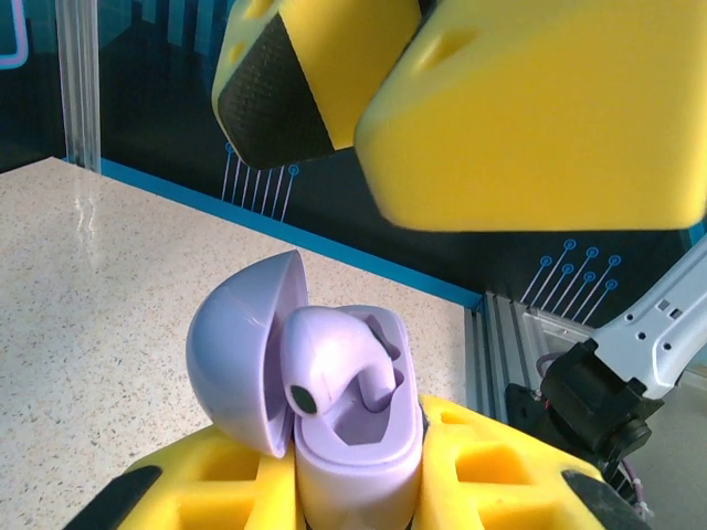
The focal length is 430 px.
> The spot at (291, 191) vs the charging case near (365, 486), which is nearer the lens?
The charging case near (365, 486).
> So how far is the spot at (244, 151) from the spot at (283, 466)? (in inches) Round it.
About 2 in.
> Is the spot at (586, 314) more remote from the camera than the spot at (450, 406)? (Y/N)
Y.
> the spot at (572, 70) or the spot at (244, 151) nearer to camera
The spot at (572, 70).
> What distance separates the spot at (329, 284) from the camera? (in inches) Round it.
About 24 in.
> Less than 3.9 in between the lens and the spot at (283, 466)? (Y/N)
Y.
